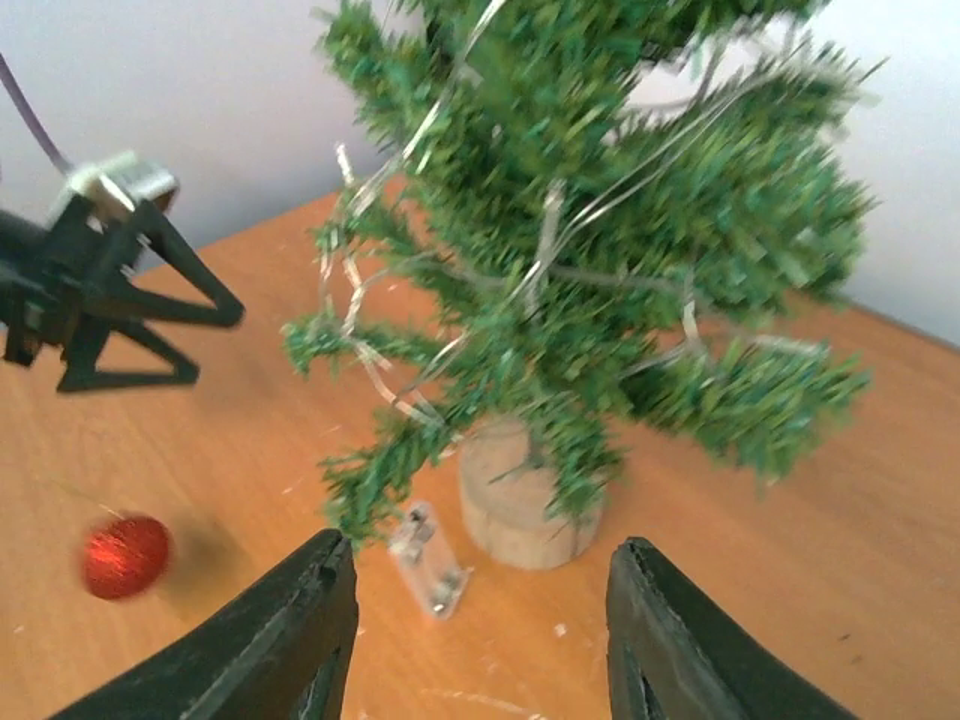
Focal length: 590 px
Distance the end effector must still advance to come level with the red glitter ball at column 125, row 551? 16.6 centimeters
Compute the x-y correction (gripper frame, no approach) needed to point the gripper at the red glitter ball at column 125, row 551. Left 20.3 centimeters, then down 17.5 centimeters
